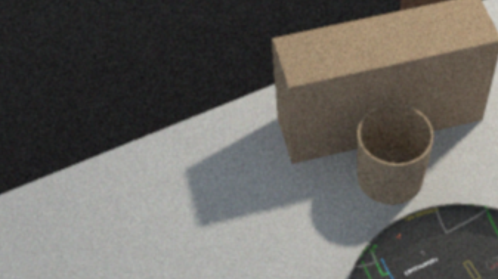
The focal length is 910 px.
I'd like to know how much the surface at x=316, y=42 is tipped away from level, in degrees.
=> 0°.
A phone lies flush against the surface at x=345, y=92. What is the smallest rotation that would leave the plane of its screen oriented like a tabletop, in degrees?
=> 90°.
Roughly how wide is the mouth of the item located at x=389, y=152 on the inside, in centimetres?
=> 6.3 cm.
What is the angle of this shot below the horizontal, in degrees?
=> 55°.
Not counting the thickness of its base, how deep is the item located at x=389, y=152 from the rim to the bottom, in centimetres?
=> 6.8 cm.
